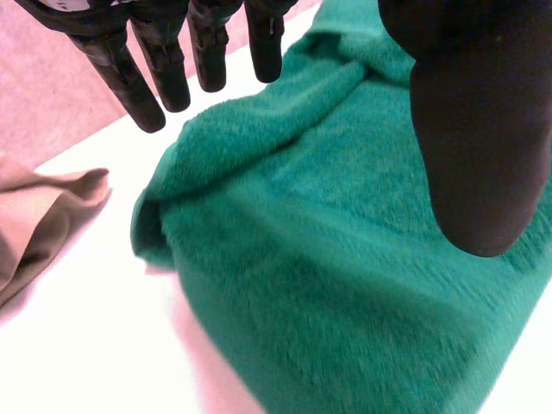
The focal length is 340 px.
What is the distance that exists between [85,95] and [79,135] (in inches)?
2.83

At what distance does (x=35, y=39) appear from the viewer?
52.2 centimetres

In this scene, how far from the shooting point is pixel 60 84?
1.842 feet

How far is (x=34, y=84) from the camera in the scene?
53.9cm

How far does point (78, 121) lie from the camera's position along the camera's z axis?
593mm

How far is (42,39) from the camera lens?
1.726ft

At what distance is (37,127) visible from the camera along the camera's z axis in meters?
0.56

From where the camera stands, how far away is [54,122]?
571 mm

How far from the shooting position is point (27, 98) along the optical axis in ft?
1.76

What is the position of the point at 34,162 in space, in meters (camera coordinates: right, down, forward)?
(-0.409, -0.080, 0.567)

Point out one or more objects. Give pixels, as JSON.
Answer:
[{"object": "towel", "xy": [346, 241]}]

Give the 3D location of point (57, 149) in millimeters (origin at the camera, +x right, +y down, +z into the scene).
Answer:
(-382, -105, 584)
